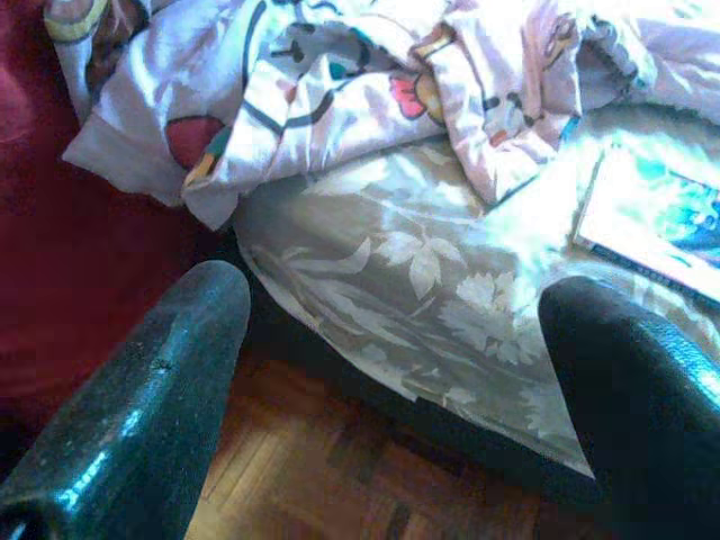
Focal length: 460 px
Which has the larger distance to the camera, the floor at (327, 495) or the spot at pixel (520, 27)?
the floor at (327, 495)

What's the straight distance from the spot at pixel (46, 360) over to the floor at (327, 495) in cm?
42.2 centimeters

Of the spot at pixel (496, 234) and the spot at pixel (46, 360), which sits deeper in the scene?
the spot at pixel (46, 360)

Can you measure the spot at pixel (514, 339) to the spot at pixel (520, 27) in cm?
34.6 centimeters

